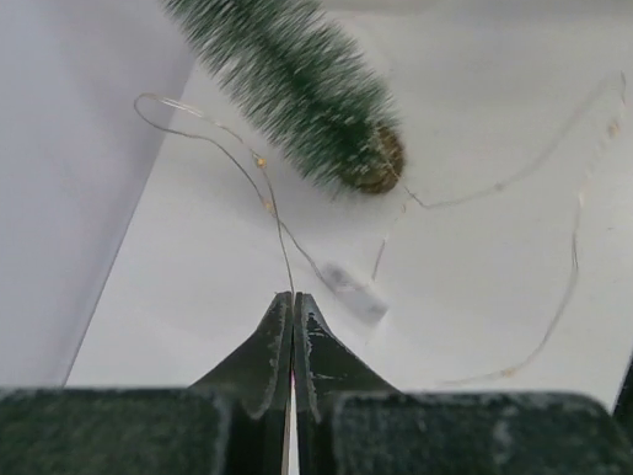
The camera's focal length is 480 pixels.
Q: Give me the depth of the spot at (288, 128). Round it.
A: Approx. 47 cm.
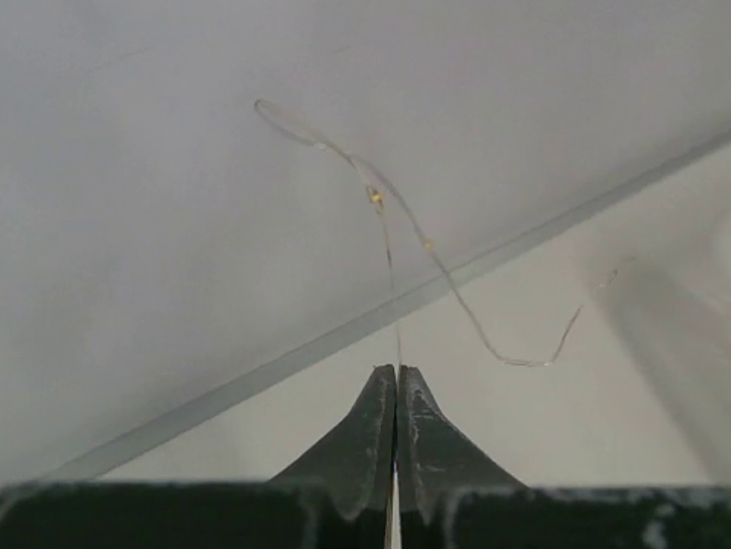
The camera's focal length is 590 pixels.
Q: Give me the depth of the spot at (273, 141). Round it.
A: Approx. 30 cm.
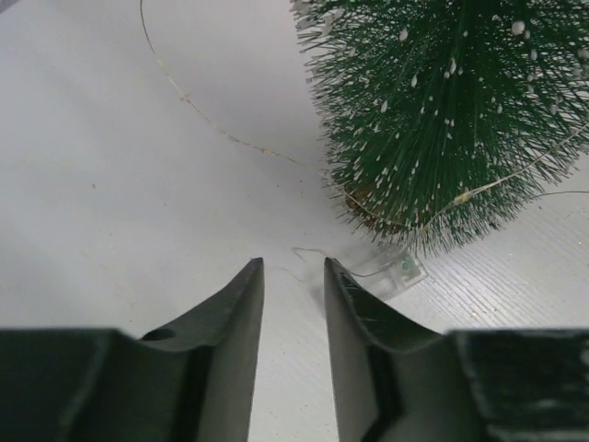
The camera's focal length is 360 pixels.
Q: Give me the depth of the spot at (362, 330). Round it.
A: Approx. 8 cm.
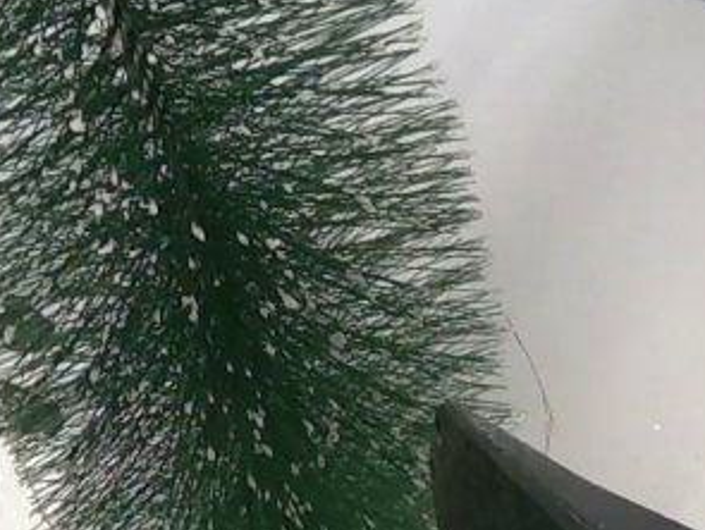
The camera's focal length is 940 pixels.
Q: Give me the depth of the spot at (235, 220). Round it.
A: Approx. 16 cm.
